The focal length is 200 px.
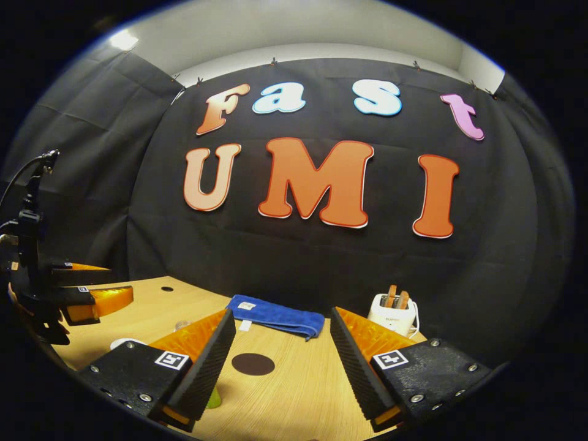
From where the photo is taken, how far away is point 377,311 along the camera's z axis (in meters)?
0.382

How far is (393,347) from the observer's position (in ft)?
0.256

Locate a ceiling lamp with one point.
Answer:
[123,40]

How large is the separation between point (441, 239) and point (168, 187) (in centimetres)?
111.3

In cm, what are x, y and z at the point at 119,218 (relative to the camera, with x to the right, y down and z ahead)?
(-85.5, -1.6, 68.1)

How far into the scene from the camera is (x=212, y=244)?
69.4 centimetres

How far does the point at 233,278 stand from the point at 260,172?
1.451 feet

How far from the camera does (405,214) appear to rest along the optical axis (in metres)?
0.527

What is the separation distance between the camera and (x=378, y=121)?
1.810 ft

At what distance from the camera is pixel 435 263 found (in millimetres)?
494

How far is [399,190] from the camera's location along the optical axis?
1.747 feet

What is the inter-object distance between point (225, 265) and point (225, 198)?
28.1 centimetres

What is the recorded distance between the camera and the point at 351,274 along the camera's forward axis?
21.98 inches

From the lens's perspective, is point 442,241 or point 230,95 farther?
point 230,95

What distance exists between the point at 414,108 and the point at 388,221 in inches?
20.16

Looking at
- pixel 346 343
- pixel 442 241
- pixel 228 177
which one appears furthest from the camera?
pixel 228 177

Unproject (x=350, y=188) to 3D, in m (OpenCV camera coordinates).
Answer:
(0.172, -0.110, 0.570)

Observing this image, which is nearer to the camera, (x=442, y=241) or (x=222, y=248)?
(x=442, y=241)
